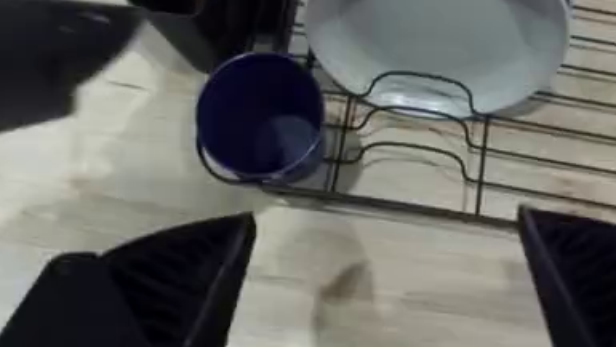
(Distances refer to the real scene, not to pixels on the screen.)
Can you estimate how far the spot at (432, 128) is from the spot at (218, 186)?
approx 17.4 cm

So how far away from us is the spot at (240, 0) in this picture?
Somewhere near 41.7 cm.

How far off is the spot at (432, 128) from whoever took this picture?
Looks like 46.0 cm.

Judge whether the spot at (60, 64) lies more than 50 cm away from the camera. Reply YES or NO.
NO

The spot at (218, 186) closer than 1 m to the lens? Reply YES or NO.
YES

